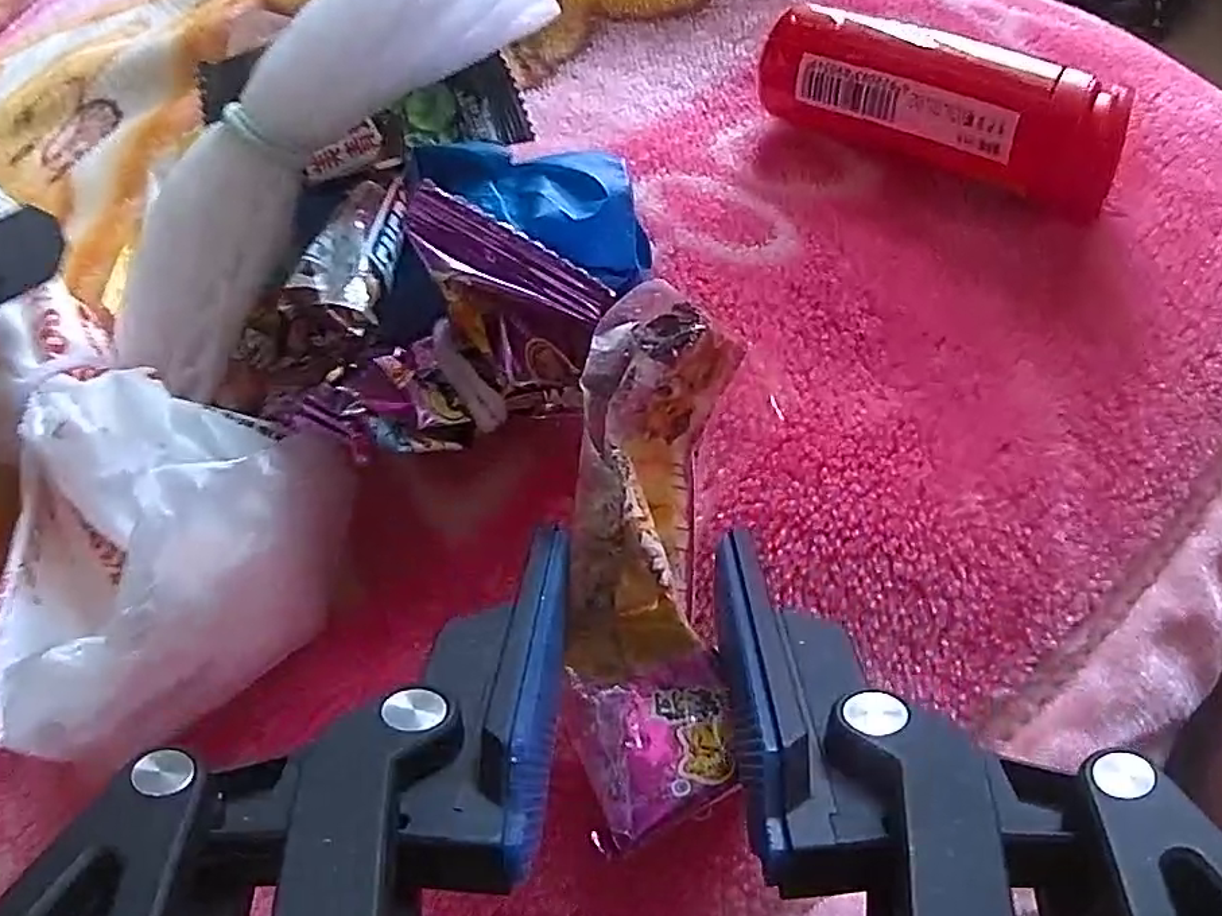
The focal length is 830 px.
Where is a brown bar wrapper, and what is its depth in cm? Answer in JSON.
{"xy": [659, 368], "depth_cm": 12.7}
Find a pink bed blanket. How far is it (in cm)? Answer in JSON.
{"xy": [988, 410], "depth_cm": 15.2}
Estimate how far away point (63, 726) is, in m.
0.092
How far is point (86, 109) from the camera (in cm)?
32.4
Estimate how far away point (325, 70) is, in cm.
15.8
